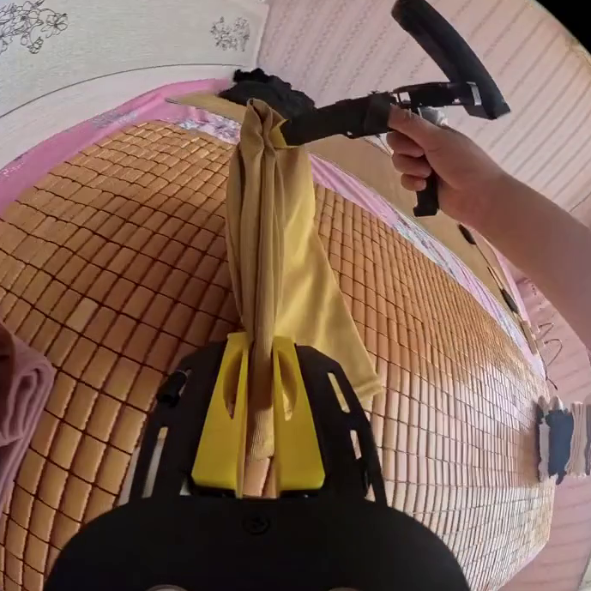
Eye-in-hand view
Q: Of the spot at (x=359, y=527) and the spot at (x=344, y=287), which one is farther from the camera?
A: spot at (x=344, y=287)
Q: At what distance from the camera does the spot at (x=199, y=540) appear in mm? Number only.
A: 31
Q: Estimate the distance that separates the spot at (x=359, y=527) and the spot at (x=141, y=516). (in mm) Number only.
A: 52
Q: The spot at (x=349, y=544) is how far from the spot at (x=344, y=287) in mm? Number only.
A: 395
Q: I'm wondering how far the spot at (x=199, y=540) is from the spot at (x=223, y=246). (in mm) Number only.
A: 345
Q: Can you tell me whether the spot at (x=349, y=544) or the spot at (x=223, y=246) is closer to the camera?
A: spot at (x=349, y=544)
